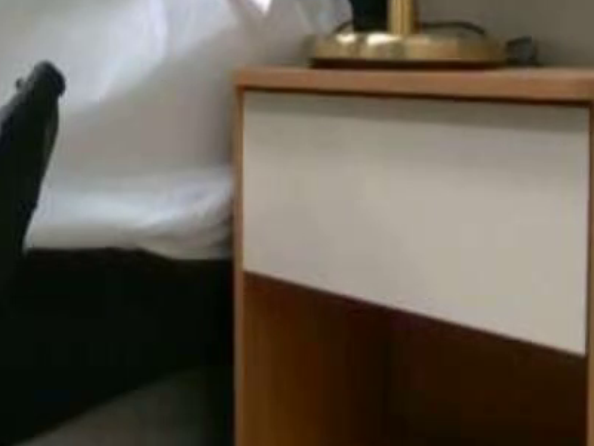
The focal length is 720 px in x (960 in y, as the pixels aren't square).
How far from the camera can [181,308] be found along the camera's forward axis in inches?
31.68

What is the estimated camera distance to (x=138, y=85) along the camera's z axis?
0.689 meters

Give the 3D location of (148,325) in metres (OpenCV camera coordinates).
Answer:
(-0.157, 0.079, 0.776)

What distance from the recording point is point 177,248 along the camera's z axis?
2.456 ft

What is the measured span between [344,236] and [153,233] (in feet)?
0.623

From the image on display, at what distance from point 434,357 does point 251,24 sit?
1.390 feet

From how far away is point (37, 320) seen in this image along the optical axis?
2.241ft

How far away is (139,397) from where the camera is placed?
783 mm

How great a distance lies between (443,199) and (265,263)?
22.4 centimetres

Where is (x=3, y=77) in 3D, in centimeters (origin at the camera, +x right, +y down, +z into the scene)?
(-24.5, -9.2, 59.9)

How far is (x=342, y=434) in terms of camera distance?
94.1 centimetres

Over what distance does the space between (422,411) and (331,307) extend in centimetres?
19.3

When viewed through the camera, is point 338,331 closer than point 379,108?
No

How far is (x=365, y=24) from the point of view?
95.6 cm

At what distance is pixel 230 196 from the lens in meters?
0.782

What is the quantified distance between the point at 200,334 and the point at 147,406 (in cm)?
8.3

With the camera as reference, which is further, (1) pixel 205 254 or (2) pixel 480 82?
(1) pixel 205 254

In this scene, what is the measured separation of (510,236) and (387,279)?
0.126m

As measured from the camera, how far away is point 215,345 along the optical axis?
2.782 ft

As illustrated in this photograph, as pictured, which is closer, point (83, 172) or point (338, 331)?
point (83, 172)

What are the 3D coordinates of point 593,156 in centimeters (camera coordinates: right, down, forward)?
(21.7, -3.7, 51.8)
